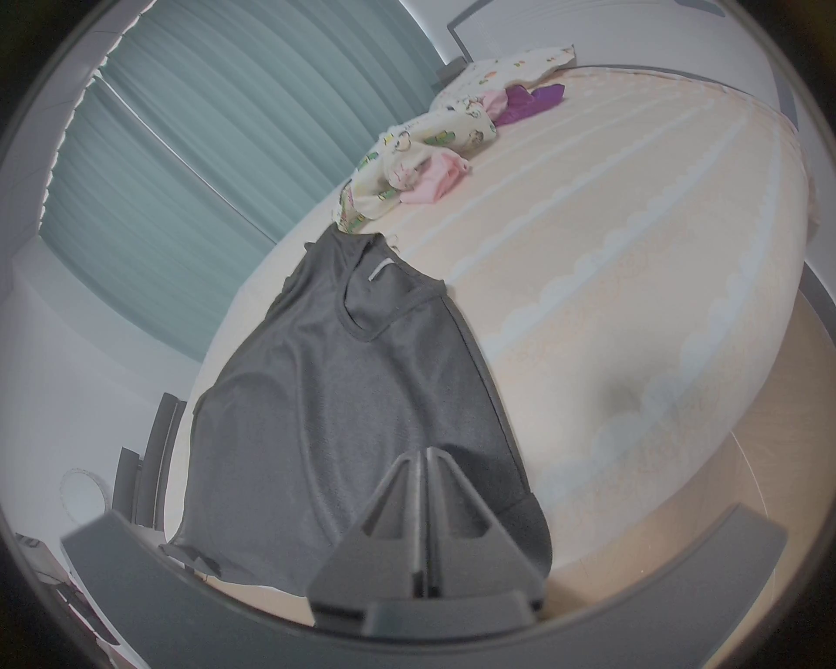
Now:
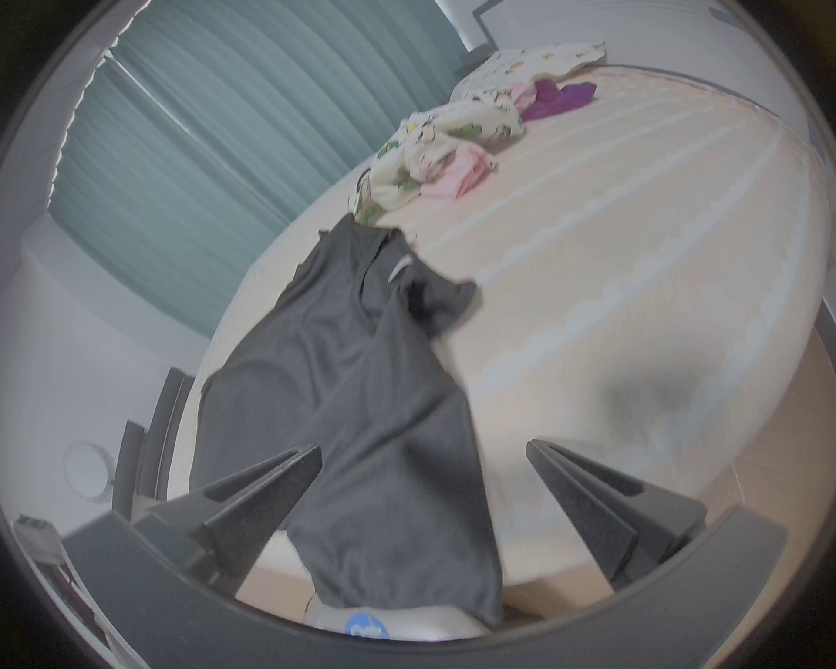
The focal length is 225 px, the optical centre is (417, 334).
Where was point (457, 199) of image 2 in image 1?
[435, 203]
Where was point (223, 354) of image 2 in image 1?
[215, 373]
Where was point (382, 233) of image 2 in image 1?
[364, 239]
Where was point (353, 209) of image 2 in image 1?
[336, 220]
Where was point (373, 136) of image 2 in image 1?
[355, 151]
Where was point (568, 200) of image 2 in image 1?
[539, 192]
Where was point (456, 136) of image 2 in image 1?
[430, 144]
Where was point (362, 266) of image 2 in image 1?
[345, 272]
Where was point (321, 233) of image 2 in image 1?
[307, 245]
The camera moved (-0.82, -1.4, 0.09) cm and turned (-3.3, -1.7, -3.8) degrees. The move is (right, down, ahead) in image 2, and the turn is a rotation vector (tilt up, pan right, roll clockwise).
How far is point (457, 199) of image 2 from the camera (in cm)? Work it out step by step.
In image 1: (435, 203)
Lens distortion: too large to triangulate
Estimated depth ~ 25.0 cm
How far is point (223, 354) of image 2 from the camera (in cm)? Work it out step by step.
In image 1: (215, 373)
Lens distortion: too large to triangulate
Estimated depth ~ 52.1 cm
